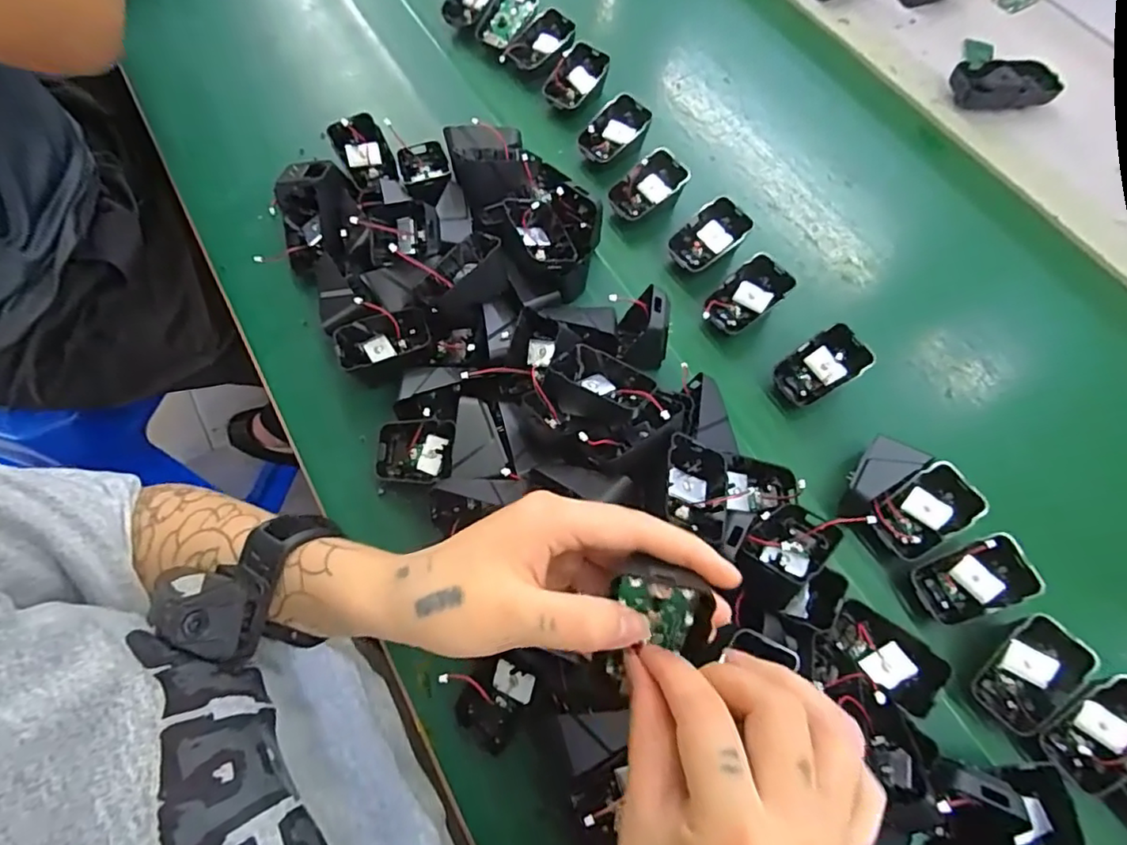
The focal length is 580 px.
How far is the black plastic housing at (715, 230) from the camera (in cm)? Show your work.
Endpoints: (677, 267), (739, 208)
True size ~ 7.5 cm
Apparent size = sqrt((739 - 677)**2 + (267 - 208)**2) = 86 px
Depth = focal length * true size / apparent size = 580 * 7.5 / 86 = 50.6 cm
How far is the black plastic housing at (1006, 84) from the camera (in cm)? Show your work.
Endpoints: (949, 84), (1063, 84)
True size ~ 12.1 cm
Apparent size = 1063 - 949 = 114 px
Depth = focal length * true size / apparent size = 580 * 12.1 / 114 = 61.6 cm
